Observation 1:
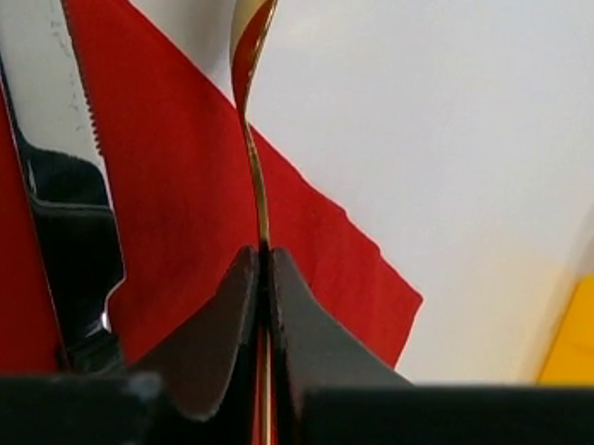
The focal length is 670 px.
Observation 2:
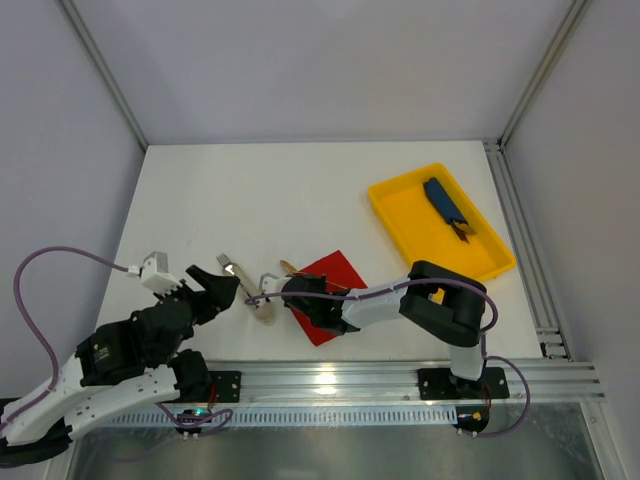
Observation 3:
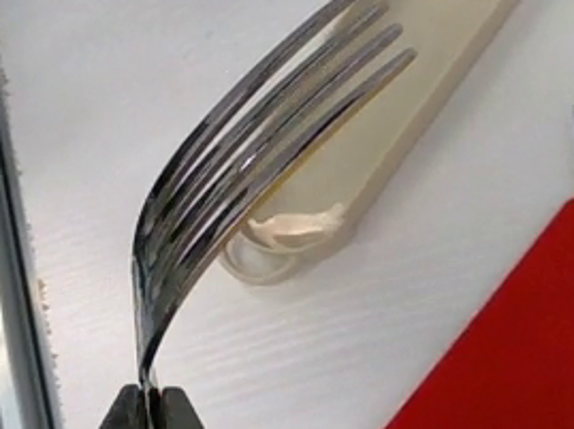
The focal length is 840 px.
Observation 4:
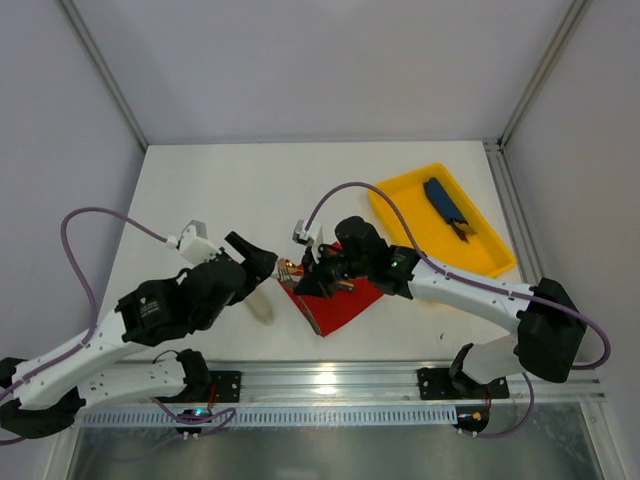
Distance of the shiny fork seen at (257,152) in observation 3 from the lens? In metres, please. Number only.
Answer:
0.117
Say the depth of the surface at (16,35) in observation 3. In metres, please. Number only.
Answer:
0.383
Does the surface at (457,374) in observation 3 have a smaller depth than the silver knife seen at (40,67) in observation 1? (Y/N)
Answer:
N.
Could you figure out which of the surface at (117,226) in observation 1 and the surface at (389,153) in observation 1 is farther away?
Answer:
surface at (389,153) in observation 1
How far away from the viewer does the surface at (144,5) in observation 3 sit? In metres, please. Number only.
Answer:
0.370
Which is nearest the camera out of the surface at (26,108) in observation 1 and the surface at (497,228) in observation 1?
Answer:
surface at (26,108) in observation 1
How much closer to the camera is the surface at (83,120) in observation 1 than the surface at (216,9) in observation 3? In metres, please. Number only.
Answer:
0.229
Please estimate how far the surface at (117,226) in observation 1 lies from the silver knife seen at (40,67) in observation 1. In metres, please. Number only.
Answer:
0.037
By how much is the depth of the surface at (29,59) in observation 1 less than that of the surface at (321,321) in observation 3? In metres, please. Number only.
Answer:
0.189
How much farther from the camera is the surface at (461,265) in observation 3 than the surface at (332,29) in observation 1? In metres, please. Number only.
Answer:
0.119
